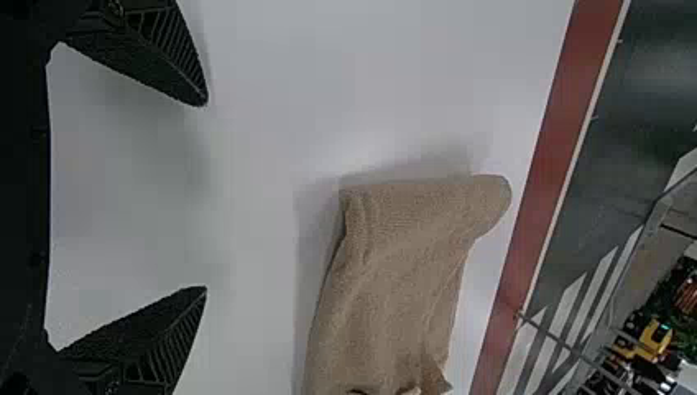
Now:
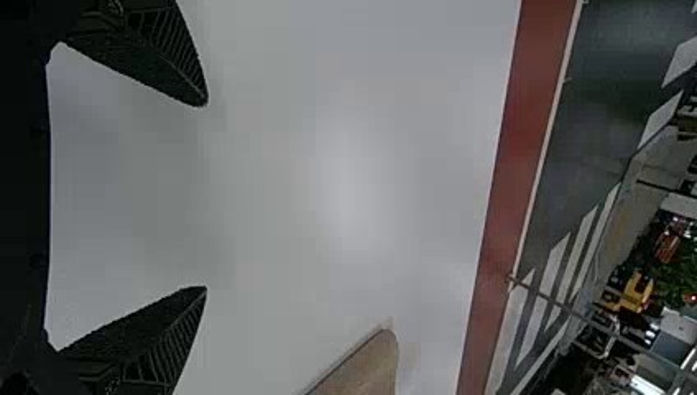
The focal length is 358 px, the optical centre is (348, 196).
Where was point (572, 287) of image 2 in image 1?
[584, 329]
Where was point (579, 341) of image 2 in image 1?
[588, 386]
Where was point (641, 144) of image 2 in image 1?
[668, 187]
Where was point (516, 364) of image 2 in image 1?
out of view
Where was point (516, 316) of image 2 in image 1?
[523, 355]
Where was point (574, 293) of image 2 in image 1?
[585, 336]
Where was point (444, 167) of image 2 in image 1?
hidden
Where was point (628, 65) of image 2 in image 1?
[659, 106]
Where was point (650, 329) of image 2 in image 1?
[665, 382]
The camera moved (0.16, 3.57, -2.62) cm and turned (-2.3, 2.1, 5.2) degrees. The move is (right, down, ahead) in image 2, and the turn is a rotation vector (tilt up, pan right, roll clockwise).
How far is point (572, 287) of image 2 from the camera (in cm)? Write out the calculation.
In image 1: (584, 329)
Lens distortion: small
With the camera's turn undone = (584, 329) rotated by (2.3, -2.1, -5.2) degrees = (573, 290)
Parallax in y = 290 - 287 = 3 px, too small to triangulate
Depth ≈ 545.2 cm
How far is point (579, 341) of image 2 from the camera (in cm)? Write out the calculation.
In image 1: (588, 386)
Lens distortion: small
With the camera's turn undone = (588, 386) rotated by (2.3, -2.1, -5.2) degrees = (580, 343)
Parallax in y = 343 - 341 = 2 px, too small to triangulate
Depth ≈ 666.8 cm
